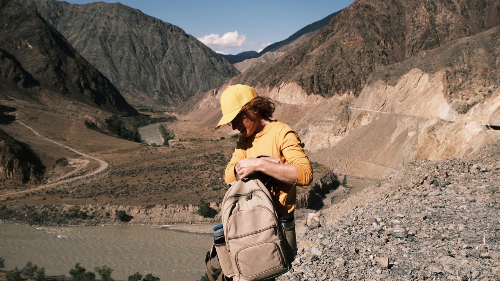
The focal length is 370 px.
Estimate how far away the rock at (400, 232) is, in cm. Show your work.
Edges: (390, 231), (407, 233)
Physical span ≈ 33.5 cm
Span in pixels = √((407 − 390)² + (233 − 231)²) = 17 px
Depth = focal length × physical span / span in pixels = 370 × 33.5 / 17 = 729.1 cm
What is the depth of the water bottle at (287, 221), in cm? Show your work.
Edges: (278, 218), (294, 218)
Physical span ≈ 11.3 cm
Span in pixels = 294 − 278 = 16 px
Depth = focal length × physical span / span in pixels = 370 × 11.3 / 16 = 261.3 cm
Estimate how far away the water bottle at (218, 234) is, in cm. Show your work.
Edges: (217, 225), (220, 244)
Physical span ≈ 13.8 cm
Span in pixels = √((220 − 217)² + (244 − 225)²) = 19 px
Depth = focal length × physical span / span in pixels = 370 × 13.8 / 19 = 268.7 cm
